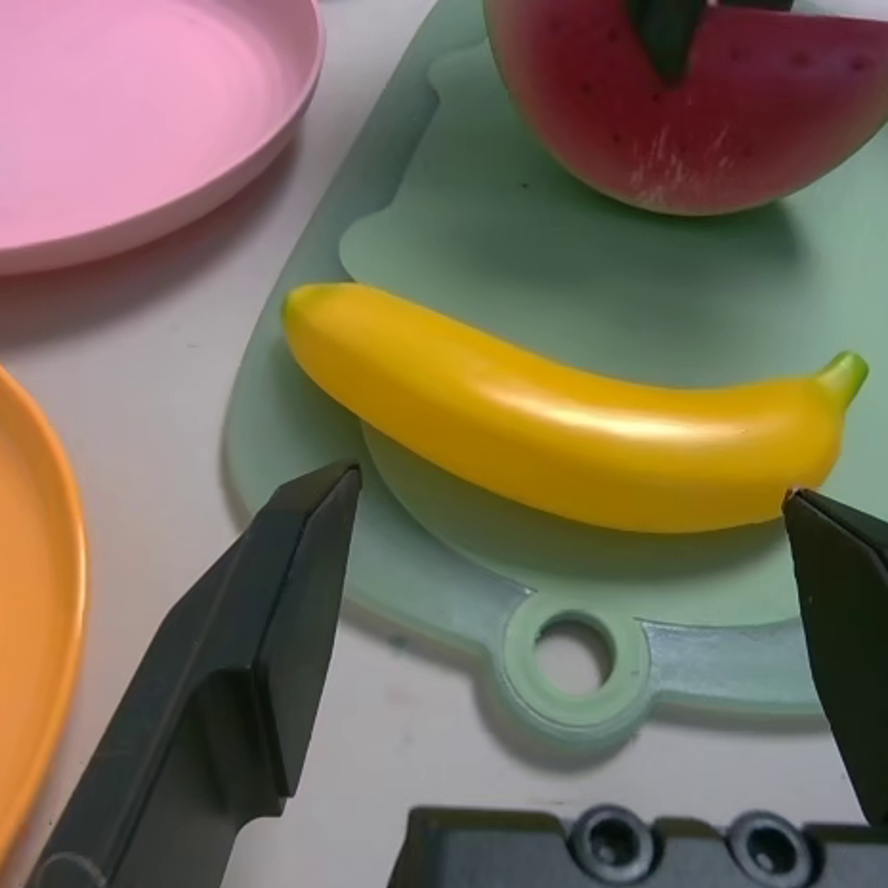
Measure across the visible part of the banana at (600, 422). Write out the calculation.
True span ~ 14.0 cm
Edges: (316, 383), (840, 456)
Span in pixels = sqrt((840 - 316)**2 + (456 - 383)**2) = 529 px
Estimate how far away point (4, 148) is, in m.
0.254
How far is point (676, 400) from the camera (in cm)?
19.3
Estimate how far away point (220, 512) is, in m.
0.199
